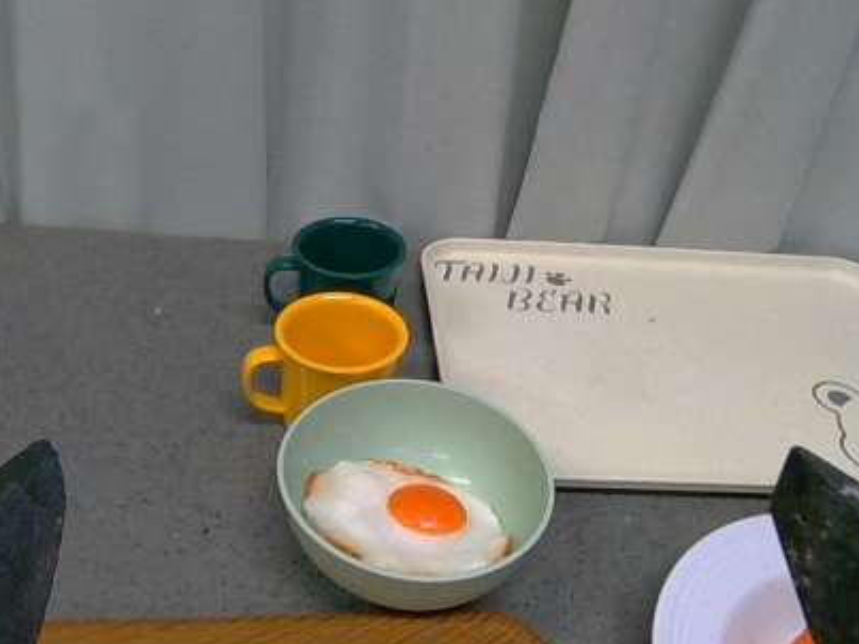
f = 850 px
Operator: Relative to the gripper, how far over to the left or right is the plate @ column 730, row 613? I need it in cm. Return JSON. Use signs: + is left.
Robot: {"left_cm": -17.6}
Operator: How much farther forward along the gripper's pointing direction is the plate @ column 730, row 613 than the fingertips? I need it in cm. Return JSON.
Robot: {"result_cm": 19.5}
